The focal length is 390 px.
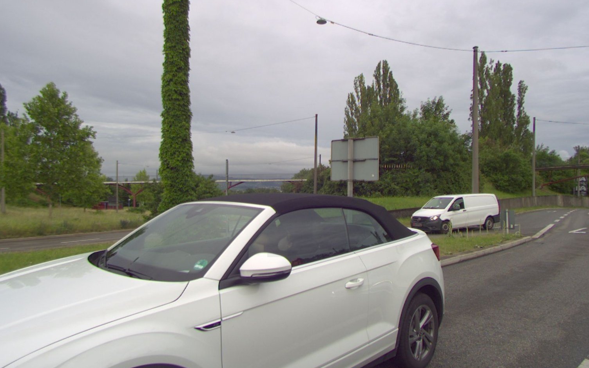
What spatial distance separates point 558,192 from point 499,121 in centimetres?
1479

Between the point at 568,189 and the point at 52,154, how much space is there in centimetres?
8419

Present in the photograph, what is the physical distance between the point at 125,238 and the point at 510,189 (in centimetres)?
5130

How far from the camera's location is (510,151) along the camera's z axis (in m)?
46.3

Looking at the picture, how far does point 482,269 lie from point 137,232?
763 centimetres

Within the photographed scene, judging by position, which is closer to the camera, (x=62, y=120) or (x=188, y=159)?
(x=188, y=159)

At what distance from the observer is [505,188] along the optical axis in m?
46.8

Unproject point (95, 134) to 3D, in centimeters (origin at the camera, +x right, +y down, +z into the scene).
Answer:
(-1536, -368, 2937)

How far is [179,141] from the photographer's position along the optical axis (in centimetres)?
1413

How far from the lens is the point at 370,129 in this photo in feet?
114

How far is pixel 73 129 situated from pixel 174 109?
67.2 feet

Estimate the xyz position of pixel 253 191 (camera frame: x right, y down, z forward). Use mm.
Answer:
(-357, 60, 3343)

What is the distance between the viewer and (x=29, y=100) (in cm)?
2854

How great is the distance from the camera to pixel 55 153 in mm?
27478

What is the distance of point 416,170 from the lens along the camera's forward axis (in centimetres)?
3330

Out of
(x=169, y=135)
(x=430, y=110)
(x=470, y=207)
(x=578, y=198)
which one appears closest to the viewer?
(x=169, y=135)

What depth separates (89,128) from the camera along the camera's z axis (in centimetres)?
2977

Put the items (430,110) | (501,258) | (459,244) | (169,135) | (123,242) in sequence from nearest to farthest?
1. (123,242)
2. (501,258)
3. (459,244)
4. (169,135)
5. (430,110)

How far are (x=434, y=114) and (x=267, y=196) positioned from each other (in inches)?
1514

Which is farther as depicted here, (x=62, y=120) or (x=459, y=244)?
(x=62, y=120)

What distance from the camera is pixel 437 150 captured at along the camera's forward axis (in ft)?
108

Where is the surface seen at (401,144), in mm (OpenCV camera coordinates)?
(9085, -3191, 33831)

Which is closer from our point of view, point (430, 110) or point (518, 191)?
point (430, 110)
